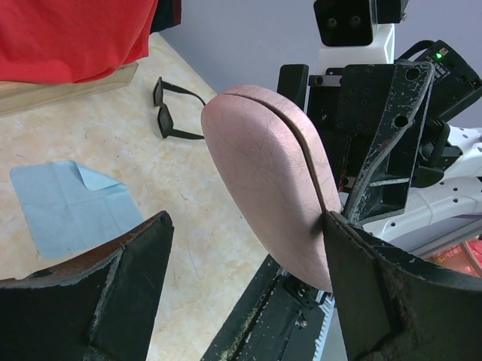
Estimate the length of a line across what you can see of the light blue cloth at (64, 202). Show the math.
Real size ≈ 13.3 cm
Edges: (26, 217), (122, 182)
Apparent size = √((122 − 26)² + (217 − 182)²) = 102 px
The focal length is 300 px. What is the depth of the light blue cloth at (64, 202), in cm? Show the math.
Depth = focal length × real size / apparent size = 300 × 13.3 / 102 = 39.1 cm
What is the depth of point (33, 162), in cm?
39.5
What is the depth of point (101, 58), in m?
0.430
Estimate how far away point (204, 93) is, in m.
0.775
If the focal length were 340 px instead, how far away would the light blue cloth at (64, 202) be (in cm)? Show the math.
Depth = focal length × real size / apparent size = 340 × 13.3 / 102 = 44.3 cm
